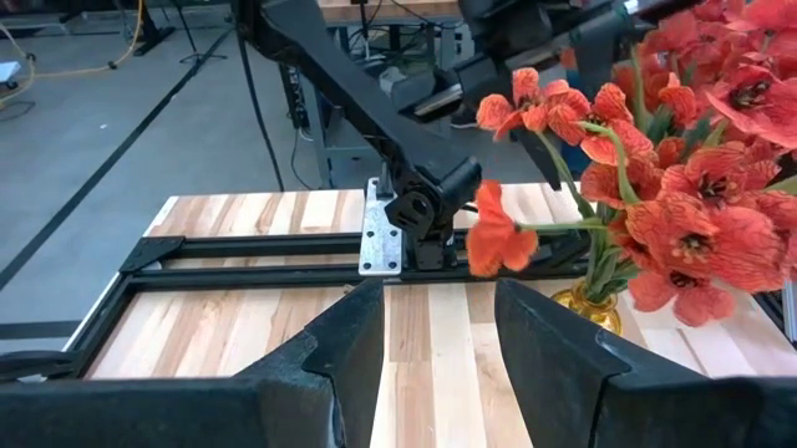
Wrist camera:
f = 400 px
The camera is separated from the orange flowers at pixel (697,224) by 147 mm.
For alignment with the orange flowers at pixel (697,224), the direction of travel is right.
